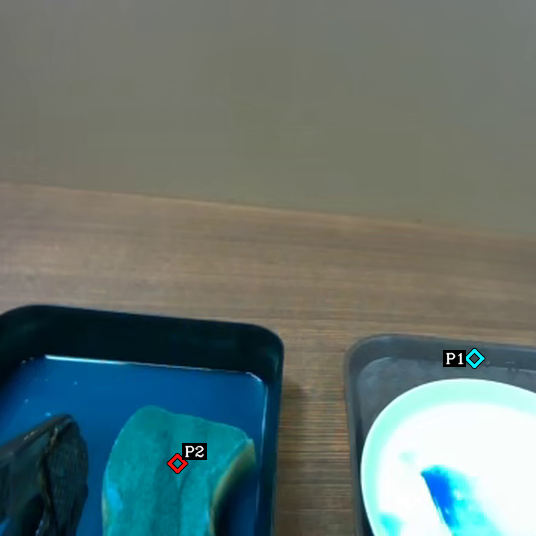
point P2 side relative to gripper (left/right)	left
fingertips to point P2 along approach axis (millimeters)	106
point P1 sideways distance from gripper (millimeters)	right by 120
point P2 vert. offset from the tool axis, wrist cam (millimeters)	down by 125
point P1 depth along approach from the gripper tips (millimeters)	252
